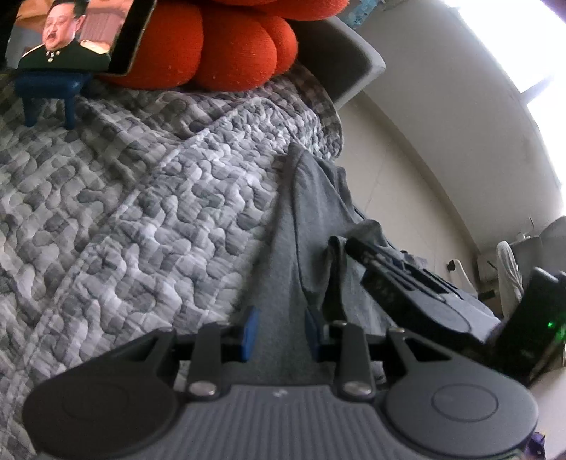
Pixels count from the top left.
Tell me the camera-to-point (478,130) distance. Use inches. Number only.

55.0

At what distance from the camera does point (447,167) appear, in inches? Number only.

67.7

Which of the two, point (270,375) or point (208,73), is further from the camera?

point (208,73)

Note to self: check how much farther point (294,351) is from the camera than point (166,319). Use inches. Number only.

1.5

